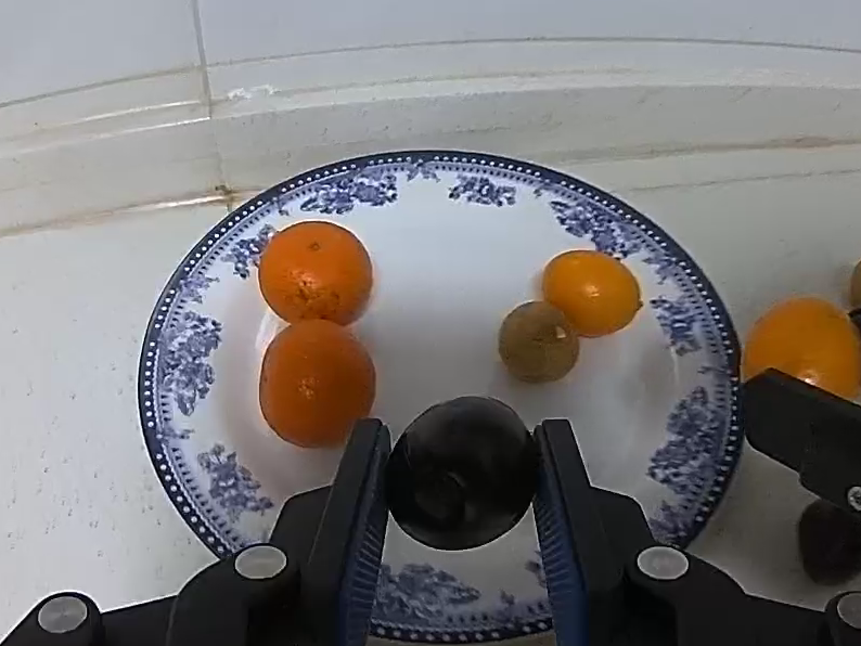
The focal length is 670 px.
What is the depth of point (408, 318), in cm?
25.0
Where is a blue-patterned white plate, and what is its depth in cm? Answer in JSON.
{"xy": [185, 335], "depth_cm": 22.5}
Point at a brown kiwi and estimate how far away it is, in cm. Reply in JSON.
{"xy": [537, 341], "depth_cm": 21.9}
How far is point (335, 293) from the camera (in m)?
0.23
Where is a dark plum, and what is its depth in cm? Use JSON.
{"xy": [461, 485], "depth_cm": 10.3}
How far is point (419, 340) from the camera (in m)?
0.24
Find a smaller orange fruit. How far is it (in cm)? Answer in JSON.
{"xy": [590, 292], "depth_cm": 23.4}
